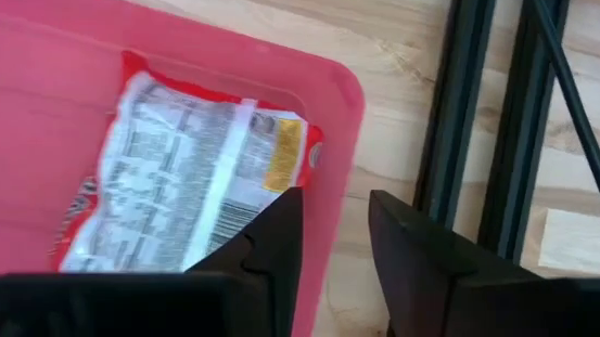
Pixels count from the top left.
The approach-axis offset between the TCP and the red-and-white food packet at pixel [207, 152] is 7.3 cm.
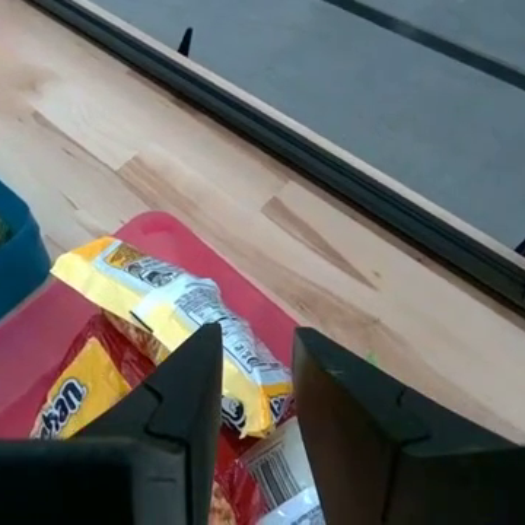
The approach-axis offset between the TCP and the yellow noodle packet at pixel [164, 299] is 9.0 cm.
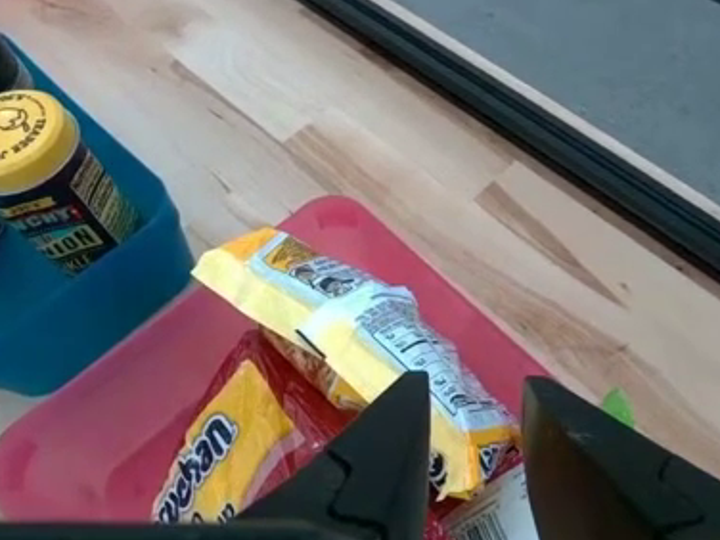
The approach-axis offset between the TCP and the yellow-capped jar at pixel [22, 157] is 15.5 cm.
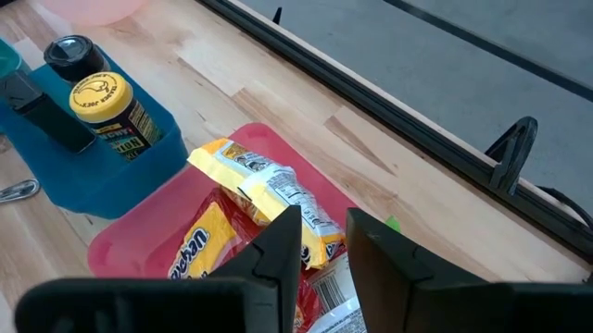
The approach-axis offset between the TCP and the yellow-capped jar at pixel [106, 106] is 15.5 cm.
